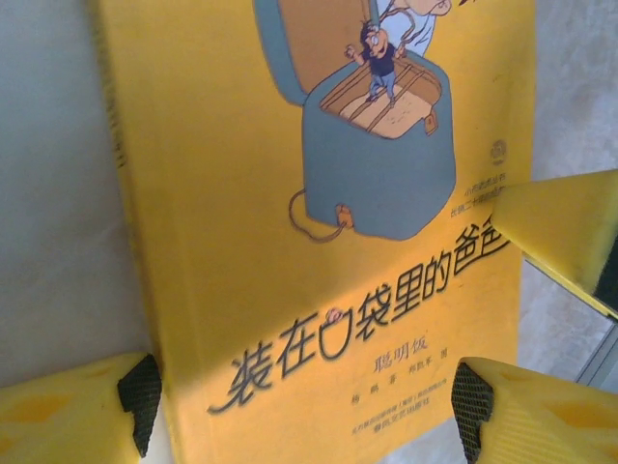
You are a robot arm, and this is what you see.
What translation, sideways and vertical only, points the jaws at the yellow book located at 319,152? -> right by 3 mm; up by 47 mm
Robot self-check: advance 15 mm in gripper direction; still short of the yellow book located at 319,152? Yes or no? -> yes
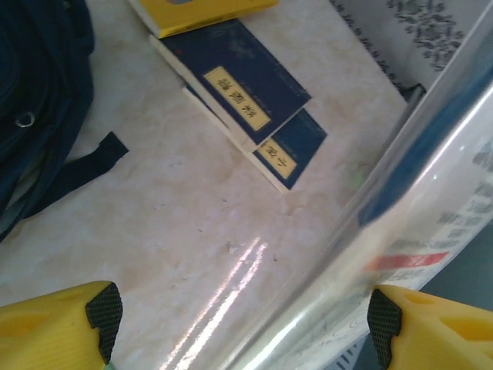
What translation, sideways and vertical only, points the jaws at the yellow book located at 166,17? -> left by 91 mm; up by 97 mm
Robot self-check: advance 130 mm in gripper direction; still short of the bag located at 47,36? Yes or no? -> yes
